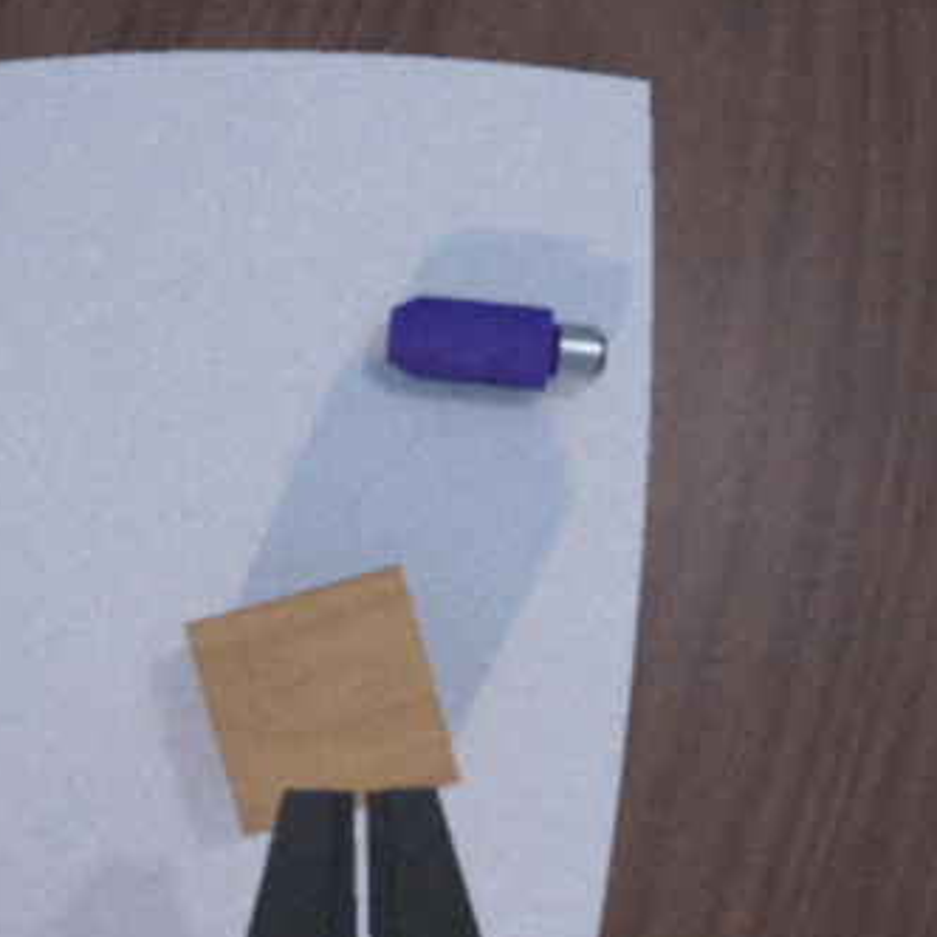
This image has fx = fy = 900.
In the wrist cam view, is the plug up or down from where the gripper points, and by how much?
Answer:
50 mm up
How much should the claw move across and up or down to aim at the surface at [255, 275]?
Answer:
26 mm left and 67 mm up
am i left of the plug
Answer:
yep
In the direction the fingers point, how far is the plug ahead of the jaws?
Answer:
132 mm
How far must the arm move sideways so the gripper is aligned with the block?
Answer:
7 mm left
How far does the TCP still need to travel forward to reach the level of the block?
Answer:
85 mm
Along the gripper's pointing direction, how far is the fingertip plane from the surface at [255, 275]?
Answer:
163 mm
